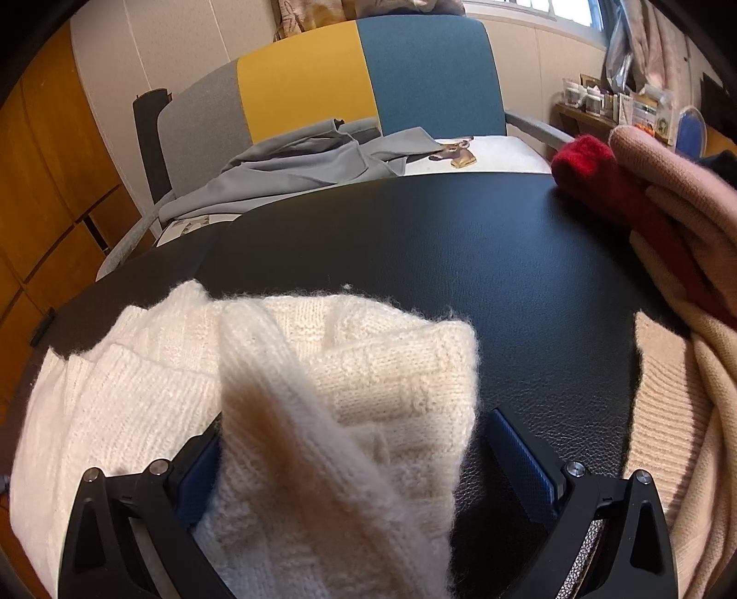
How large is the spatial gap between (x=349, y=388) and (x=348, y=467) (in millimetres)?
36

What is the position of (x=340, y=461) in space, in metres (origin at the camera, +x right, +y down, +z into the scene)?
(-0.009, 0.046, 0.085)

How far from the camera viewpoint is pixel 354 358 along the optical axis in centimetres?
12.1

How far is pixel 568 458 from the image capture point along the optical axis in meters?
0.09

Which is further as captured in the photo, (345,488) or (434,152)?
(434,152)

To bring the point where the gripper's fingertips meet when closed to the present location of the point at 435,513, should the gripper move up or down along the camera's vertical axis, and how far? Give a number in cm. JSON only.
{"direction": "down", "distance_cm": 3.4}

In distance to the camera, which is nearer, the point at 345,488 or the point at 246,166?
the point at 345,488

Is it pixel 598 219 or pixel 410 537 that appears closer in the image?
pixel 410 537

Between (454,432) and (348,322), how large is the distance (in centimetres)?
7.3

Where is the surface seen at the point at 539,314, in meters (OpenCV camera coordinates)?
(0.103, -0.005, 0.148)

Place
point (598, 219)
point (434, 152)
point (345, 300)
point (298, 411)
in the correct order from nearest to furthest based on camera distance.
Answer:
point (298, 411), point (345, 300), point (598, 219), point (434, 152)

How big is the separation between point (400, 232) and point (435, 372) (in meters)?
0.15

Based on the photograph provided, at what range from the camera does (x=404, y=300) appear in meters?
0.18

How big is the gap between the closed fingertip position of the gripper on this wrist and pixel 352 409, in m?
0.02

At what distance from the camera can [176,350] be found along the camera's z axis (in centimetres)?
14.8

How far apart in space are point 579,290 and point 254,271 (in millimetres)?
260

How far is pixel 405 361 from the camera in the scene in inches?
4.63

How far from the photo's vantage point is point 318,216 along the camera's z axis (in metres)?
0.28

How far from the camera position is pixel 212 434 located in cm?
9.5

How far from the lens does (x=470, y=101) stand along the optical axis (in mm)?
574

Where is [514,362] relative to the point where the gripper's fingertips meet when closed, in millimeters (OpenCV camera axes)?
(76, -15, 4)

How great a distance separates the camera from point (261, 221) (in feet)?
1.00

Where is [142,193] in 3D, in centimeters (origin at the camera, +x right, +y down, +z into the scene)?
(-112.2, -63.9, 96.2)

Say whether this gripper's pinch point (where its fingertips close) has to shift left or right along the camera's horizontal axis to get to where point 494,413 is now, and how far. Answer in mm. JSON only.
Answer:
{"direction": "right", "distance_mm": 52}

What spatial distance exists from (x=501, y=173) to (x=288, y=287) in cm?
27.9

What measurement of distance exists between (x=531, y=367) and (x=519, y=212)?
16.4 centimetres

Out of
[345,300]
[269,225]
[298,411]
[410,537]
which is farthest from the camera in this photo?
[269,225]
